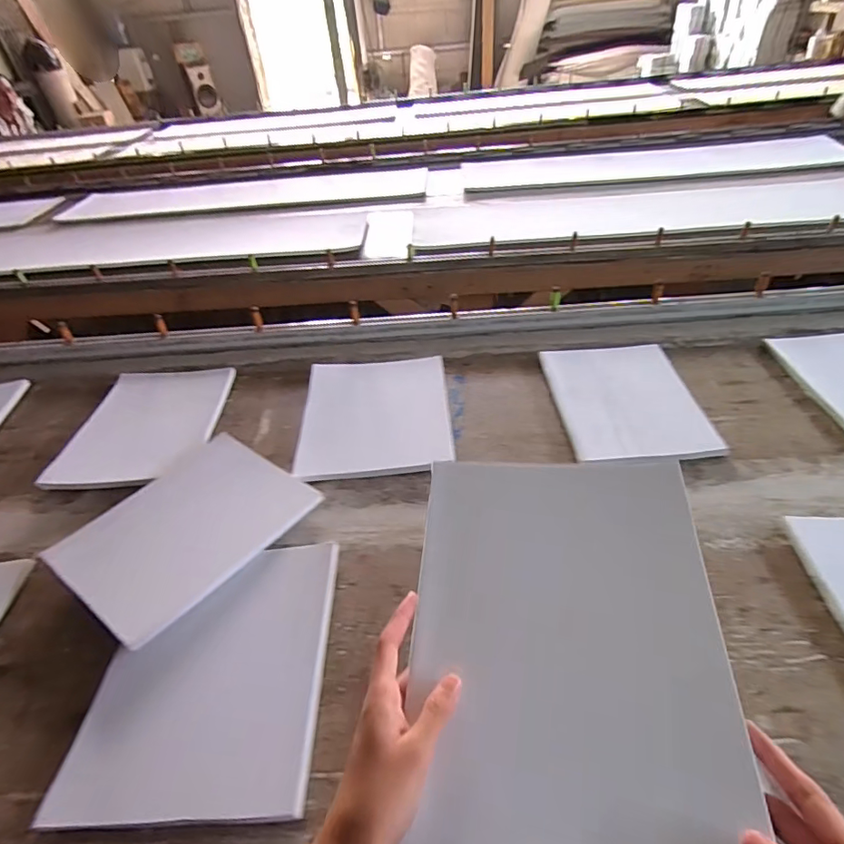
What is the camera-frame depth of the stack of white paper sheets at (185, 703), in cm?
52.1
